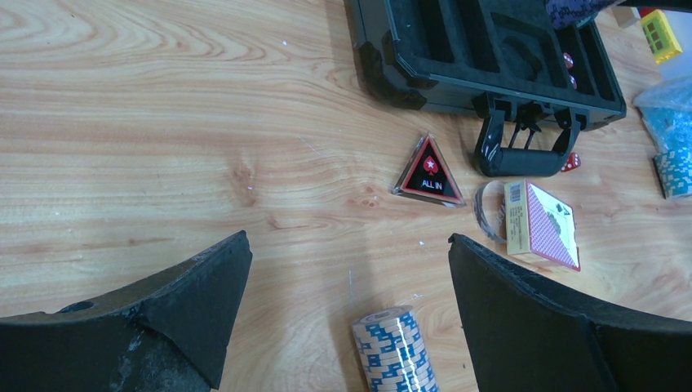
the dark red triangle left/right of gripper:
right
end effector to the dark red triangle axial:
4.2 in
